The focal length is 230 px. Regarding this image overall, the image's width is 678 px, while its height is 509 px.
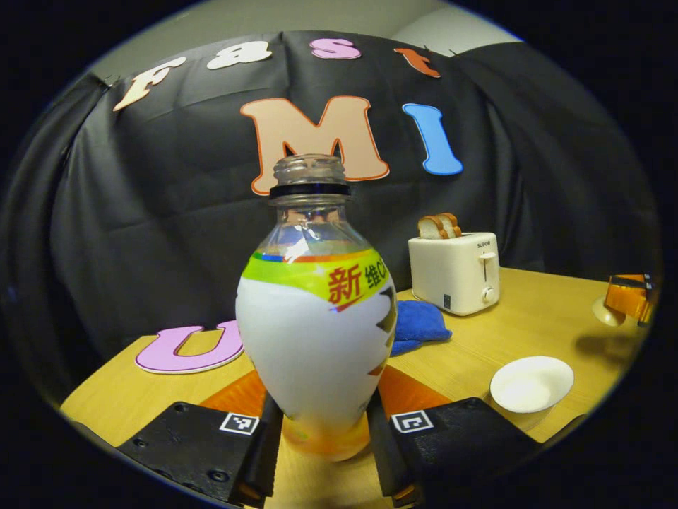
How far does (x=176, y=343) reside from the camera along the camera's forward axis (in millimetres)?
406

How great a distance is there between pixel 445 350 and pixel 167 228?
27.53 inches

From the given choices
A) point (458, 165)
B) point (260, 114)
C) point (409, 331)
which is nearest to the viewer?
point (409, 331)

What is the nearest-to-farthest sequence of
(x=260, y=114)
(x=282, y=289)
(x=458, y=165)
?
(x=282, y=289) → (x=260, y=114) → (x=458, y=165)

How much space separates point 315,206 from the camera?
0.265 ft

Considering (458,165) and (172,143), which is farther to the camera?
(458,165)

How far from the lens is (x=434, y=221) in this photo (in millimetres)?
473

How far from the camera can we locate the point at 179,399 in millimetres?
201

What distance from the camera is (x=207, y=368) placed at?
0.988 feet

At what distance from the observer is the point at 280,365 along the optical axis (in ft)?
0.231

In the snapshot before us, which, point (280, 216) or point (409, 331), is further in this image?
point (409, 331)

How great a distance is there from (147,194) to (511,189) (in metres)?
1.340

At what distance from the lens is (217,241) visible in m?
0.520

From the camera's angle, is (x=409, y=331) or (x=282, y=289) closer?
(x=282, y=289)

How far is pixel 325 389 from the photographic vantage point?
0.073 m

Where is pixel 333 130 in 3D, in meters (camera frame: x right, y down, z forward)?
(-0.010, -0.405, 0.560)

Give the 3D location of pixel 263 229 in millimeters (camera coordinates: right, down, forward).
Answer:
(-191, -73, 549)

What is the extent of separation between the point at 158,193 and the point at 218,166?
197 millimetres

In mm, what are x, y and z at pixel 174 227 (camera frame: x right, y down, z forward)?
(-438, -83, 483)

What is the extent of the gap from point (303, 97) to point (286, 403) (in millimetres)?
762

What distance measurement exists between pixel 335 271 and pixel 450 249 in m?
0.399

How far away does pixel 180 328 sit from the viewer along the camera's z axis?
1.667ft

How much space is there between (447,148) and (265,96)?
647mm
